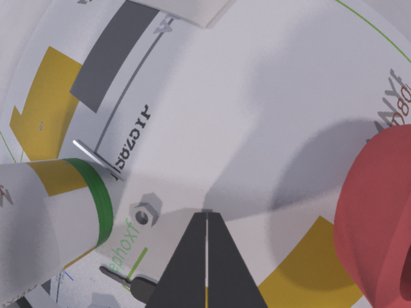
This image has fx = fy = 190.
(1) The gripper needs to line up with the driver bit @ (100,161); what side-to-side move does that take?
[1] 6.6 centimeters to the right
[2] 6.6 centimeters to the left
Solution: [2] 6.6 centimeters to the left
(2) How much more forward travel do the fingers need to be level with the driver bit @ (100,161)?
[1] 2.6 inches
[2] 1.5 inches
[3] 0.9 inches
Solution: [3] 0.9 inches
